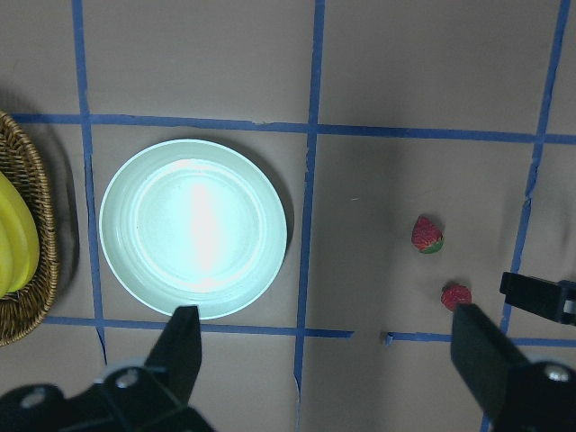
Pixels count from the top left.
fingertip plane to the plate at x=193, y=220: 29.7 centimeters.
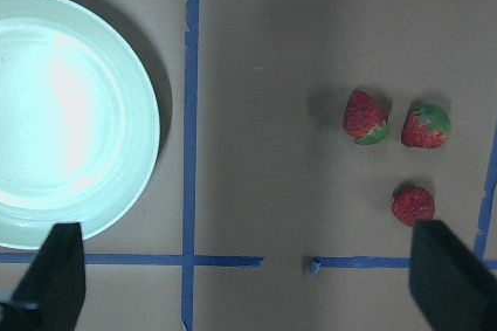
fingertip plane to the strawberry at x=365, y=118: 23.1 centimeters.
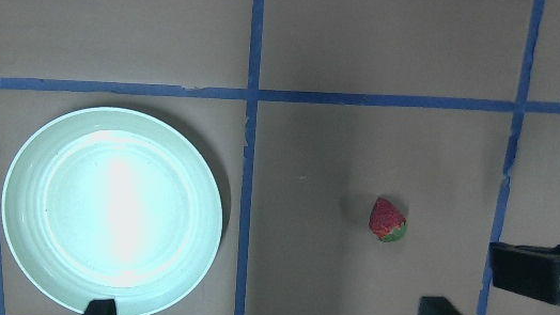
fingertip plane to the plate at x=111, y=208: 30.0 centimeters.
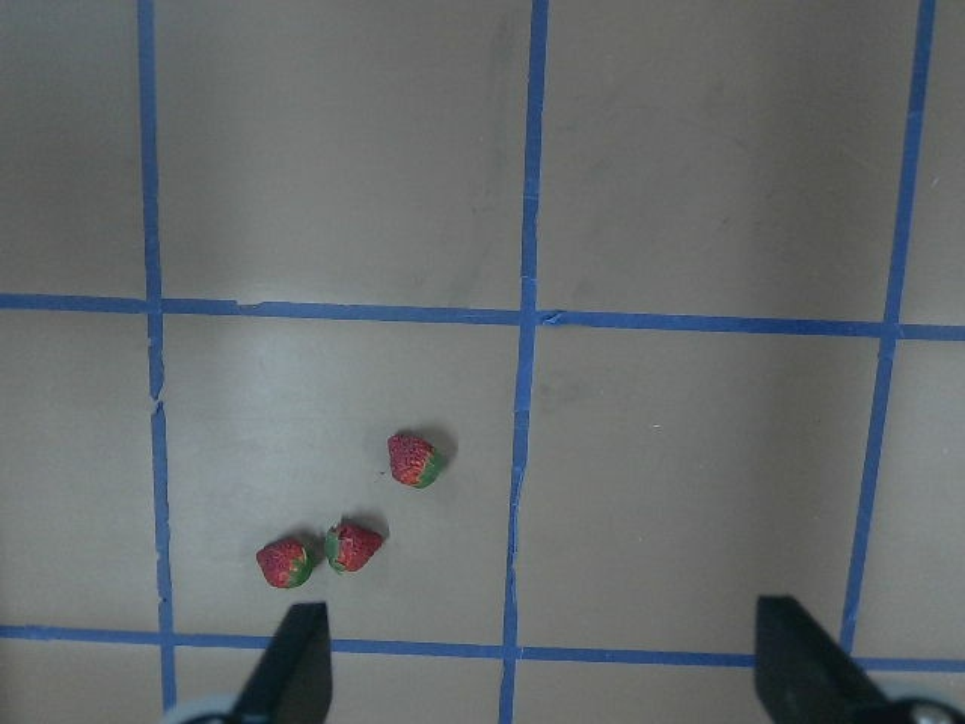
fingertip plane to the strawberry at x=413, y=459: 28.2 centimeters.
